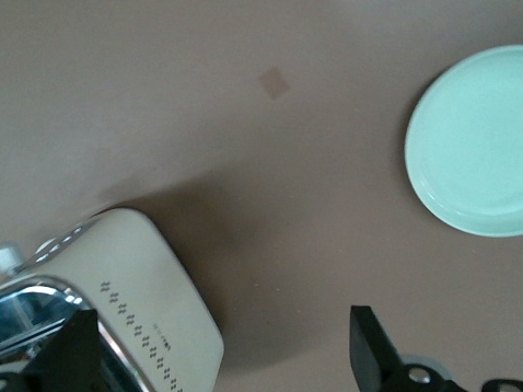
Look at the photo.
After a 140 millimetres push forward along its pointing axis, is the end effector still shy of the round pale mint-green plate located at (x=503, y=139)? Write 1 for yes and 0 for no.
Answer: 1
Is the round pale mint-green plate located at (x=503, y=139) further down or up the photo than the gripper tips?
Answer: up
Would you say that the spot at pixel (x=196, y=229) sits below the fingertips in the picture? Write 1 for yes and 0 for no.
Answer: 0
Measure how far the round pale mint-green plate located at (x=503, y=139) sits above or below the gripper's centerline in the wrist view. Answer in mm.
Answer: 56 millimetres up
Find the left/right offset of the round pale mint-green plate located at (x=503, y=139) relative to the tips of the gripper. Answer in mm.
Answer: 274 millimetres to the right
